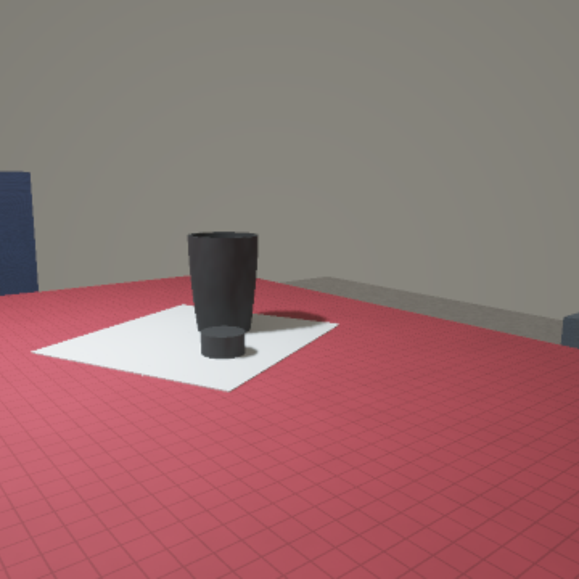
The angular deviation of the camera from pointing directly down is 79°.
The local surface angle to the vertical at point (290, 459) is 90°.
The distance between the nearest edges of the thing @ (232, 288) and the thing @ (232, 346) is 0.045 m.
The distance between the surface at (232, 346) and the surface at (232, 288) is 0.105 m.
